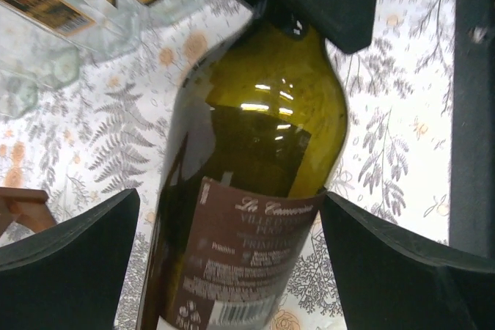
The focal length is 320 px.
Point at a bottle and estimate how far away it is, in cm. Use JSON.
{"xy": [256, 138], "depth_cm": 10.8}
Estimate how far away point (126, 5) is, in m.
0.36
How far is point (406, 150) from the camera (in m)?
0.25
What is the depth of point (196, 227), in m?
0.12
